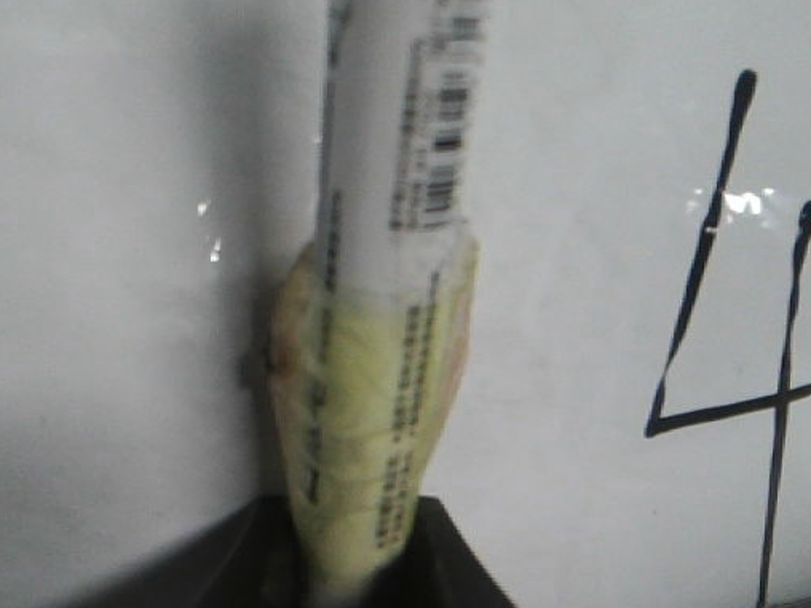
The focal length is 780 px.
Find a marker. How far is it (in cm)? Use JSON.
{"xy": [372, 311], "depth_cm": 8.6}
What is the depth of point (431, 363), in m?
0.09
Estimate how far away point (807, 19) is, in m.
0.13
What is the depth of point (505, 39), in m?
0.11
